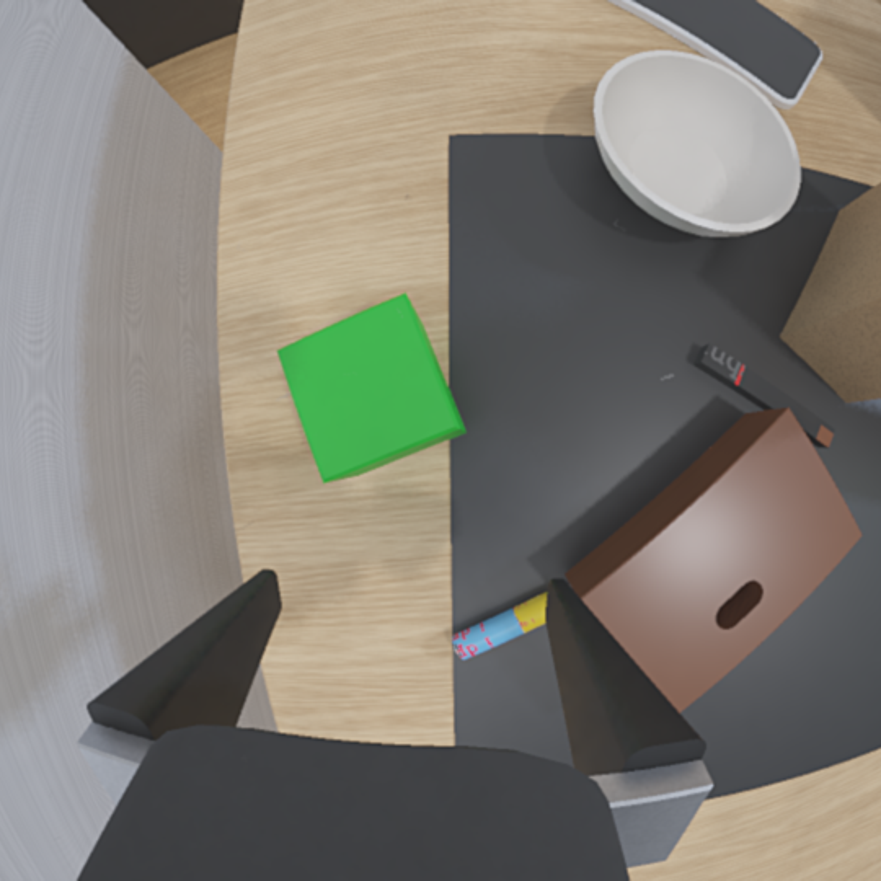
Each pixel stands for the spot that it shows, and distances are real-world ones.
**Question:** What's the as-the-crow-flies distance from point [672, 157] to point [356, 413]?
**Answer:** roughly 17.2cm

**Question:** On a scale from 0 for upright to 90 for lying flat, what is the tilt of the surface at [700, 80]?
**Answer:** roughly 19 deg

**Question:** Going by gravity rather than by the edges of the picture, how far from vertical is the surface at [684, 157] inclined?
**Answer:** roughly 90 deg

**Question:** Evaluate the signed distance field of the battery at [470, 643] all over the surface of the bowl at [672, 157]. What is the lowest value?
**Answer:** roughly 14.1cm

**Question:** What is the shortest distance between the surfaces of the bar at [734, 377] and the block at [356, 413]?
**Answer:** roughly 9.4cm

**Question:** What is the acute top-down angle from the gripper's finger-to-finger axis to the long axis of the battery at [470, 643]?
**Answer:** roughly 28 deg

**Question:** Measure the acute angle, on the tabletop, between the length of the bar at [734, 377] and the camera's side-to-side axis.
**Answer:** roughly 28 deg

